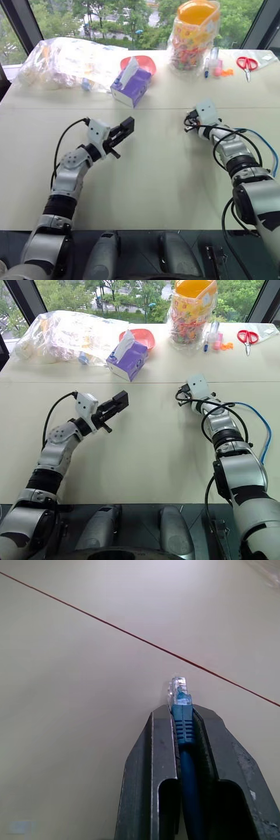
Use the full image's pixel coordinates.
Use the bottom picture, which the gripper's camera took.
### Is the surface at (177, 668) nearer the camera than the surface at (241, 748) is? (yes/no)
no

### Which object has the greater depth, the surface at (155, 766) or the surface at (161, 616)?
surface at (161, 616)

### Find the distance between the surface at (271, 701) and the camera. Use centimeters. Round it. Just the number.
12

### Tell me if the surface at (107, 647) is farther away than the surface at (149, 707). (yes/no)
yes

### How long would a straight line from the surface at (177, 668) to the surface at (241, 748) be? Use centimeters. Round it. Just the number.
7

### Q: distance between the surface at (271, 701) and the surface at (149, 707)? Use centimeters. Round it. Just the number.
6

